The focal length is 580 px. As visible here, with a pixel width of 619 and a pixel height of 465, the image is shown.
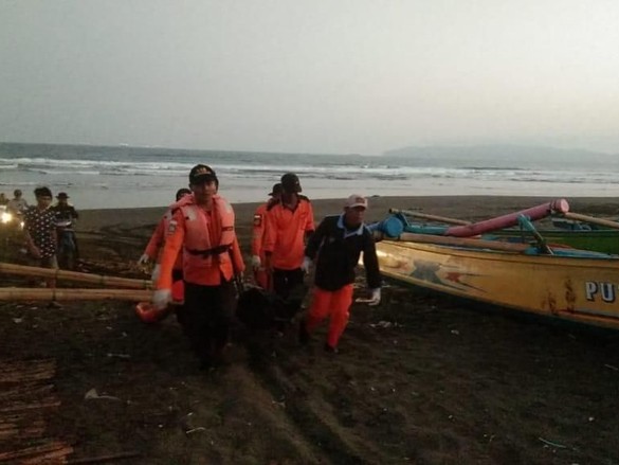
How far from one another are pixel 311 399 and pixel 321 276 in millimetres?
1417

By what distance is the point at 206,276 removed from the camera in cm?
511

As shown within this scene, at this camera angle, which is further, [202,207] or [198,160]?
[198,160]

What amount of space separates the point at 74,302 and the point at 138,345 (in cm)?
217

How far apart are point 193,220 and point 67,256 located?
4.57 m

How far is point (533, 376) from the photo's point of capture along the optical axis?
535 centimetres

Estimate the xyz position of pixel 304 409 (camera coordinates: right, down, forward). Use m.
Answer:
(-0.04, 1.40, 4.64)

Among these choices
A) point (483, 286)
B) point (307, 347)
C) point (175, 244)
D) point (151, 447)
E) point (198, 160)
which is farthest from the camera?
point (198, 160)

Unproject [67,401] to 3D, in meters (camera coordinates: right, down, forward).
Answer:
(-1.92, 1.34, 4.71)

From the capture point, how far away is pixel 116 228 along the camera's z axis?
1571 centimetres

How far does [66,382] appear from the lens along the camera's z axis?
16.8 feet

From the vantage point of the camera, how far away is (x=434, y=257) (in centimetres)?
814

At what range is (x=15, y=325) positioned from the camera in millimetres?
6826

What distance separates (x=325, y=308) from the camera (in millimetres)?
5963

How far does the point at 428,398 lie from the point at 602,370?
6.18 feet

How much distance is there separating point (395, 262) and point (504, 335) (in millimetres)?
2770

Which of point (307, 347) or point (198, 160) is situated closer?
point (307, 347)

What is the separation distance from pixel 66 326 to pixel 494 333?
494cm

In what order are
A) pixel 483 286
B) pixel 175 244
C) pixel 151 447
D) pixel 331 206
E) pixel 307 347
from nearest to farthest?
1. pixel 151 447
2. pixel 175 244
3. pixel 307 347
4. pixel 483 286
5. pixel 331 206

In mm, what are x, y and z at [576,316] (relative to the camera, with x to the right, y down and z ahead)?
(2798, 877, 6050)

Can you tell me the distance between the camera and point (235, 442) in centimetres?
409

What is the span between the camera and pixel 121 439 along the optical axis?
161 inches
